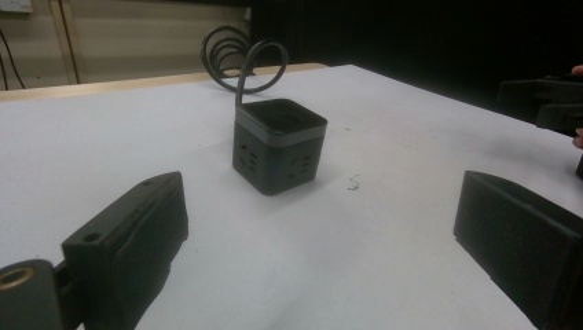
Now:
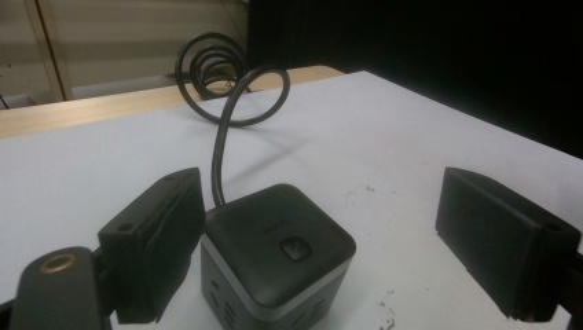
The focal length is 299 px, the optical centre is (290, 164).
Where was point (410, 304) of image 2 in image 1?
[368, 180]
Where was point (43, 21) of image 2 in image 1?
[68, 38]
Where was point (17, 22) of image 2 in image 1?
[47, 39]
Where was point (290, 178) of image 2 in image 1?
hidden
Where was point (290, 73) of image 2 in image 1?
[288, 67]
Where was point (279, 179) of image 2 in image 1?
hidden
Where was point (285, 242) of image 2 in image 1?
[284, 116]
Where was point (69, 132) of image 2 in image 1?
[128, 92]
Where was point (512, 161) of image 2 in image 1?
[464, 121]
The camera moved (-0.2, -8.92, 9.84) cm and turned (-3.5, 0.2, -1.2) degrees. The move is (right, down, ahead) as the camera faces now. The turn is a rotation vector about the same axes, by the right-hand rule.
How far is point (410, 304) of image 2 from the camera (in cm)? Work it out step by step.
Same point in image 1: (368, 180)
Lens distortion: small
Corrected for the turn = (368, 180) rotated by (3.5, -0.2, 1.2) degrees = (367, 163)
Parallax in y = 163 - 304 = -141 px
Pixels from centre = 163 - 164 = -1 px
Depth = (focal length * move down - pixels from centre * move ahead) / parallax = (299 * (-8.92) - (-1) * 9.84) / (-141) = (-2667.08 - (-9.84)) / (-141) = -2657.24 / (-141) = 18.8 cm
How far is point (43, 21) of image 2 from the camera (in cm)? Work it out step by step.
Same point in image 1: (68, 38)
Lens distortion: small
Corrected for the turn = (68, 38) rotated by (3.5, -0.2, 1.2) degrees = (63, 11)
Parallax in x = 63 - 43 = 20 px
Pixels from centre = 63 - 290 = -227 px
Depth = (focal length * move right - pixels from centre * move ahead) / parallax = (299 * (-0.2) - (-227) * 9.84) / 20 = (-59.8 - (-2233.68)) / 20 = 2173.88 / 20 = 108.7 cm
